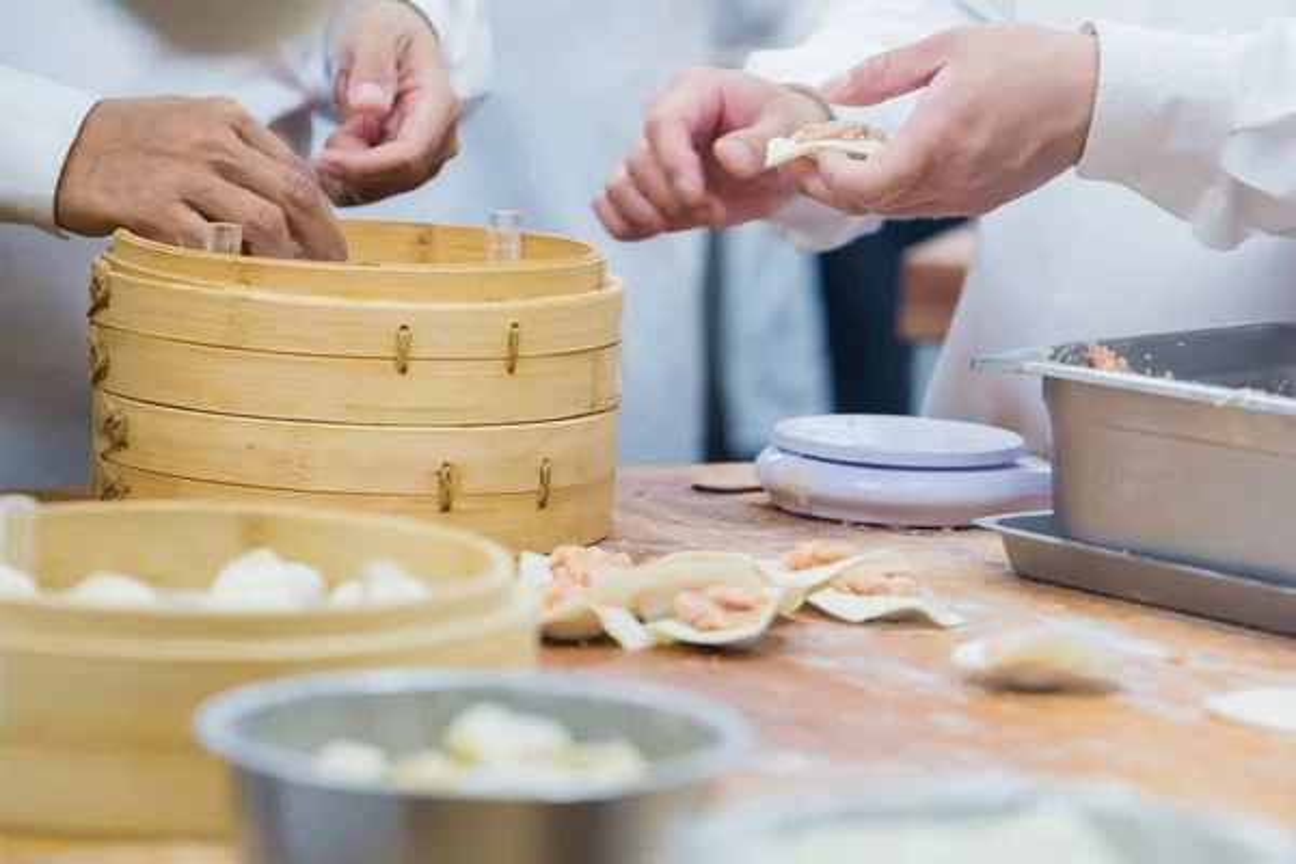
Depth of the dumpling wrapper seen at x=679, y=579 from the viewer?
137.4 cm
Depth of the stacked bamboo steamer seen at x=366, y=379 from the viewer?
146.8 cm
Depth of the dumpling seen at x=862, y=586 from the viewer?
143.7 cm
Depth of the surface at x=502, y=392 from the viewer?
149.5 cm
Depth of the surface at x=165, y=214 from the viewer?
159.5 cm
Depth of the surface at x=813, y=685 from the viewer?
131.6 cm
